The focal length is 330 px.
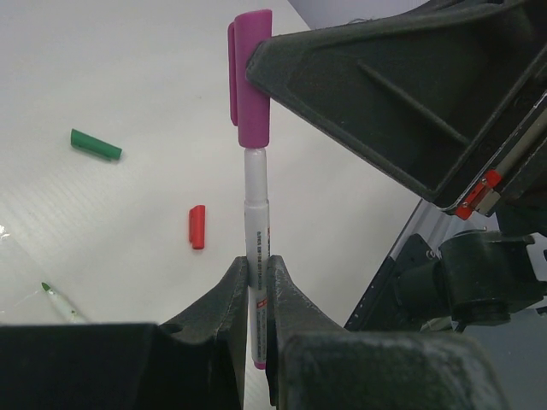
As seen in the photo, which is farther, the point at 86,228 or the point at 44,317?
the point at 86,228

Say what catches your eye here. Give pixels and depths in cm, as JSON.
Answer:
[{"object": "red cap", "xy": [197, 226], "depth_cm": 30.6}, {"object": "purple pen", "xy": [256, 201], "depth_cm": 12.3}, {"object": "green cap", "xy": [96, 143], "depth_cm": 28.4}, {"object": "table", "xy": [128, 68], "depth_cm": 34.2}, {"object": "green-tipped pen", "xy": [58, 301], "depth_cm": 23.2}]

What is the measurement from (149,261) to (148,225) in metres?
0.033

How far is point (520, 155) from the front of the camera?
0.374 ft

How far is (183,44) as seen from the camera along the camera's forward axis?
0.394 m

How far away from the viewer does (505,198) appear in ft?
0.384

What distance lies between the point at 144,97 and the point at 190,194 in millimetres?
113

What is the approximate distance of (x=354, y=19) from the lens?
556mm

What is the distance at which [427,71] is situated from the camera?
11.2 cm

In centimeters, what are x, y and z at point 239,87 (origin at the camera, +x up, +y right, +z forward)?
(3.9, -1.2, 10.7)

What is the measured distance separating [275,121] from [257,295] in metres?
0.335

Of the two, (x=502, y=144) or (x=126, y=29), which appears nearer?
(x=502, y=144)

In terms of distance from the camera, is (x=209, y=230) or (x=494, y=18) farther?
(x=209, y=230)

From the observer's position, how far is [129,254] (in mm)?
273

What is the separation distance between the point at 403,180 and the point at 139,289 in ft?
0.749

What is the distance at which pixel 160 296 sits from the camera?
0.897 ft

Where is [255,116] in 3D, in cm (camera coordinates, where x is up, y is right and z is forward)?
(3.0, -0.8, 11.0)

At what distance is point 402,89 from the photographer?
112 millimetres
